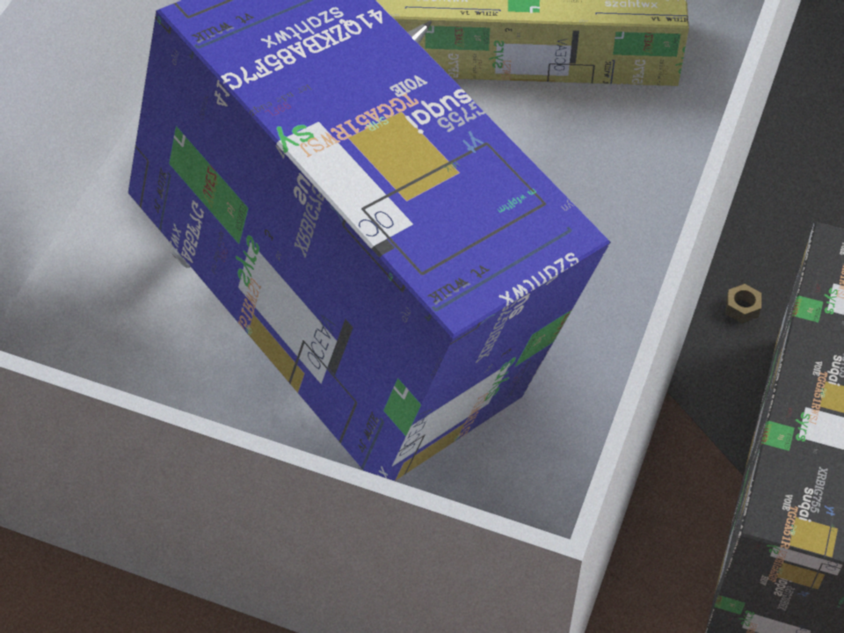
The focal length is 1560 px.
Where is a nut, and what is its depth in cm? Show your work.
Position in the image: (746, 296)
Endpoints: (743, 284), (743, 322)
Size in the image = 322 - 284 = 38 px
Actual size ≈ 1.6 cm
Distance = focal length * actual size / size in the image = 1560 * 1.6 / 38 = 65.7 cm
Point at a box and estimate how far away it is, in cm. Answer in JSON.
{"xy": [356, 217], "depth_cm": 45.6}
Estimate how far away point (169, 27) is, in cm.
48.2
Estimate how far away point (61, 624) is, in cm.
54.6
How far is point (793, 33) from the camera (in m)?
0.714
